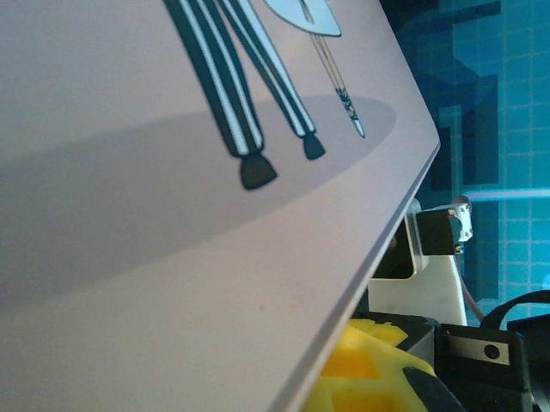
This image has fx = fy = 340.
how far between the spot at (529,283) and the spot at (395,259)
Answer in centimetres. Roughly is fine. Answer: around 54 cm
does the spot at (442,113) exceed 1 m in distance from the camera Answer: no
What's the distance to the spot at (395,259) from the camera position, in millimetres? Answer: around 174 mm
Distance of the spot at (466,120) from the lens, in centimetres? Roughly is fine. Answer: around 55 cm
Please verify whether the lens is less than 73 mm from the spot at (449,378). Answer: no
